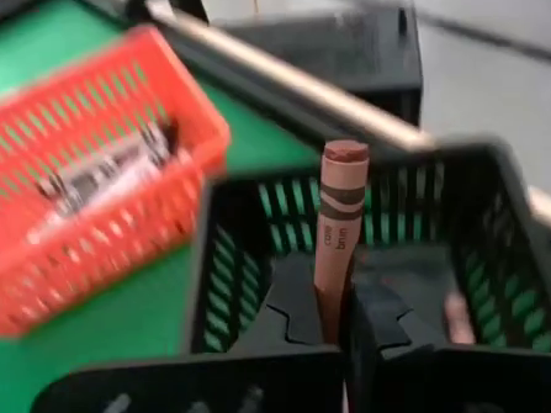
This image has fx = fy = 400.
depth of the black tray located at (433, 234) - 17 cm
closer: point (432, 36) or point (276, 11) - point (432, 36)
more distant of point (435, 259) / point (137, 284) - point (137, 284)
